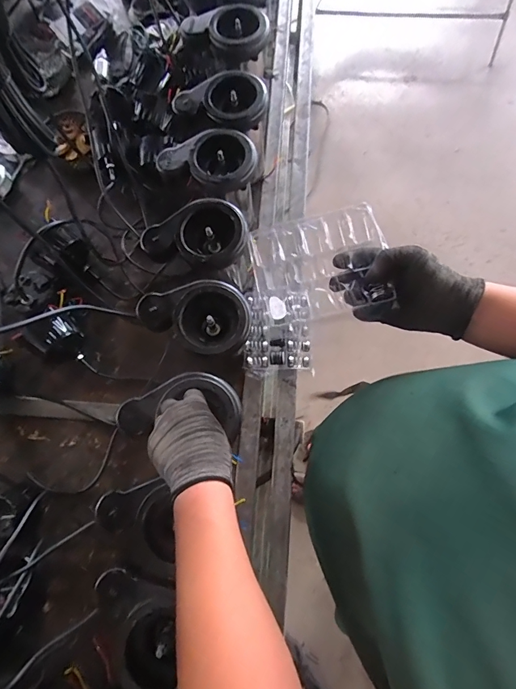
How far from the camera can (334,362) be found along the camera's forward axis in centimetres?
141.0

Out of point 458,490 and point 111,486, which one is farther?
point 111,486

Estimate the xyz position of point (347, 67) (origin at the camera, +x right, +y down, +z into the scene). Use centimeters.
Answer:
(47.5, -146.1, 202.8)

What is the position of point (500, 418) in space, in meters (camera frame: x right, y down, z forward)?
(0.183, 0.056, 0.290)

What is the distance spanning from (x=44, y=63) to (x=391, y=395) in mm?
1149

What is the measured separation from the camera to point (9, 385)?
29.42 inches

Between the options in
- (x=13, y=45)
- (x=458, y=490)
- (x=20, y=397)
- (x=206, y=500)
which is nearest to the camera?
(x=458, y=490)

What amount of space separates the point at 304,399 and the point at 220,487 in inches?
41.10

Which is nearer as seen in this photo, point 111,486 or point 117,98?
point 111,486

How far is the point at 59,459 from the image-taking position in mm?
705

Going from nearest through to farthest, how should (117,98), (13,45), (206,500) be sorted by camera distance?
(206,500)
(13,45)
(117,98)

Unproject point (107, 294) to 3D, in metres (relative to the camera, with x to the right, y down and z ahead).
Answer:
(-0.306, -0.102, 0.780)

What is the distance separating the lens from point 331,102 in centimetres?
202.2

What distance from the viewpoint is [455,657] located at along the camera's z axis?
0.673 feet

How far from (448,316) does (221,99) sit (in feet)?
1.905

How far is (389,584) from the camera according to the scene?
262mm

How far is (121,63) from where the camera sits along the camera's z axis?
3.155 feet

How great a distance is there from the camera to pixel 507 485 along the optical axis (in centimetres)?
24.3

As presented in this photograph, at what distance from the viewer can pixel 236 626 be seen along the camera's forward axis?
0.322m

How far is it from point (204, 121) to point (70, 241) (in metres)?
0.345

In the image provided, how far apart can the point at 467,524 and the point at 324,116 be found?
2.158 metres

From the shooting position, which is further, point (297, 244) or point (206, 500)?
point (297, 244)

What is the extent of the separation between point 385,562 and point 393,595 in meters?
0.023
